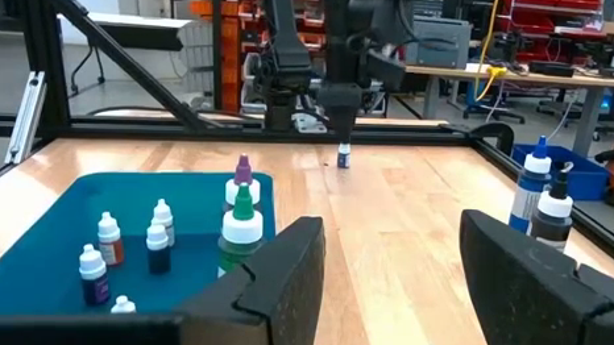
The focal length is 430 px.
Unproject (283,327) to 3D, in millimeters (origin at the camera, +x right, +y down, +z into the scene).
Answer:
(-3, 24, 67)

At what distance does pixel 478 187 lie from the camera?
0.61 meters

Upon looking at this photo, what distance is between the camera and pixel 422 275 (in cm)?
41.2

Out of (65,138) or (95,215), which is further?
(65,138)

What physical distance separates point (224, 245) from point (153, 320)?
277mm

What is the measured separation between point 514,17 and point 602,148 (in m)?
1.25

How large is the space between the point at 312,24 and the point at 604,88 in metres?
1.92

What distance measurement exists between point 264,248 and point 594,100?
319.9 cm

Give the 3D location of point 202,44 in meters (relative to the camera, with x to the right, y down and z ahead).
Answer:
(-0.640, -0.798, 2.685)

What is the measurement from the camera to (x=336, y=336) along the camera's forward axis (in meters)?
0.34

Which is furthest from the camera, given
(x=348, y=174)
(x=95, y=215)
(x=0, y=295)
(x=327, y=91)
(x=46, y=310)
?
(x=348, y=174)

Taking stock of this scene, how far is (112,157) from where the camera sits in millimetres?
671

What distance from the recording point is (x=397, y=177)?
64.2cm

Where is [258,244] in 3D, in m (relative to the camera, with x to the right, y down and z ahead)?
(-0.033, 0.051, 0.314)

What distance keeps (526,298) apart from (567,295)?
1.1cm

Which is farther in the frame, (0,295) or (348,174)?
(348,174)

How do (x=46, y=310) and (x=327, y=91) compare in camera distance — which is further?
(x=327, y=91)

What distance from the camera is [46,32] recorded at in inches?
26.45

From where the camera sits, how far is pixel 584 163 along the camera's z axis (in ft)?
8.35

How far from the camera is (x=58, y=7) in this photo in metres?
0.66

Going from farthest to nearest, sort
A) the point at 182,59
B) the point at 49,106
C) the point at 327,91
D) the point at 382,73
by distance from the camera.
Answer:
the point at 182,59 → the point at 49,106 → the point at 382,73 → the point at 327,91

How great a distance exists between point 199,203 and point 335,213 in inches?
6.36

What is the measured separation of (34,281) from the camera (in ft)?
1.10
